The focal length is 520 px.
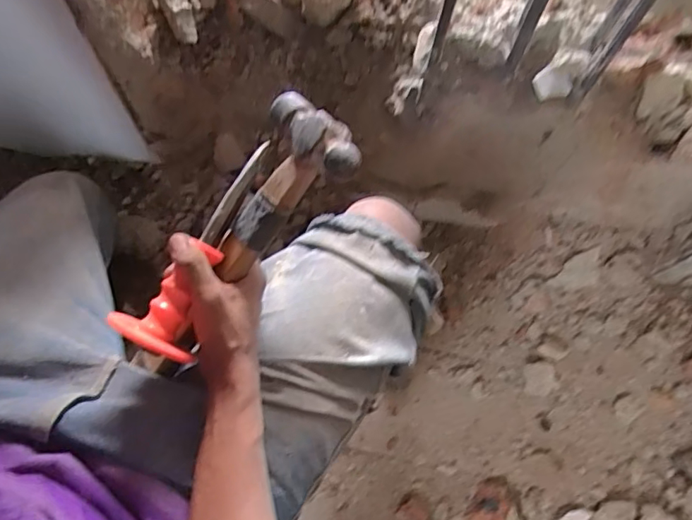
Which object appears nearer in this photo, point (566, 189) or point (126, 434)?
point (126, 434)

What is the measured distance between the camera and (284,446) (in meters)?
0.45

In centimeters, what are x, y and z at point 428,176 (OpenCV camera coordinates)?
(11.3, -11.5, 71.5)

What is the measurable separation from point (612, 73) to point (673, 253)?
0.906ft

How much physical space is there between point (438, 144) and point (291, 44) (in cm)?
24.9

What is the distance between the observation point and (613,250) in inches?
29.75

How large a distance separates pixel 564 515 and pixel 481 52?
595 mm

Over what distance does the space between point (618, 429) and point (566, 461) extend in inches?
3.52

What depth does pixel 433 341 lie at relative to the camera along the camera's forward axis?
0.76 meters

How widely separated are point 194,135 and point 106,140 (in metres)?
0.13

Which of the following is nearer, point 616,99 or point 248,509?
point 248,509

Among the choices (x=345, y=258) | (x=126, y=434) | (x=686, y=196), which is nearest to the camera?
(x=126, y=434)

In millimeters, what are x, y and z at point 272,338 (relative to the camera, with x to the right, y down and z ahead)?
(-68, 73, 484)

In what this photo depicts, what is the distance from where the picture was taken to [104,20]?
1.874 ft

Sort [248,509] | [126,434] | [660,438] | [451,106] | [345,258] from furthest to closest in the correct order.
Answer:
1. [660,438]
2. [451,106]
3. [345,258]
4. [126,434]
5. [248,509]

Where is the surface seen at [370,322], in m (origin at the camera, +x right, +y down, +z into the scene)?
(0.024, 0.060, 0.504)

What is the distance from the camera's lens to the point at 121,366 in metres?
0.47

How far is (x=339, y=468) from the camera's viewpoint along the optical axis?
28.00 inches

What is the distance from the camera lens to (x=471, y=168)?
675 millimetres

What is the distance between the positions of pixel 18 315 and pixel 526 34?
56.1cm

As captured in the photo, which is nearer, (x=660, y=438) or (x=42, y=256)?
(x=42, y=256)

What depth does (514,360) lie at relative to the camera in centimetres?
75.4

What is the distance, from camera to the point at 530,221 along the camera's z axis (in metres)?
0.77
